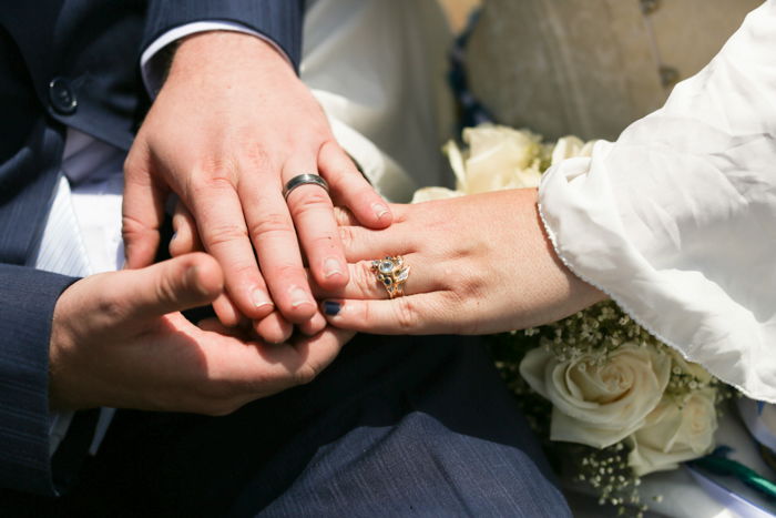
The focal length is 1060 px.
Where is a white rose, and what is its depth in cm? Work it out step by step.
Pixel: (599, 392)
Edge pixels: (534, 389), (665, 386)
Size in the image = √((665 − 534)² + (389 − 386)²) = 131 px
Physical size ≈ 8.0 cm
Depth = focal length × physical size ÷ size in the image = 1060 × 8.0 ÷ 131 = 64.7 cm
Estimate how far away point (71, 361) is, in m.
0.59
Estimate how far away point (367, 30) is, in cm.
84.6
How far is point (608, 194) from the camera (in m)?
0.58
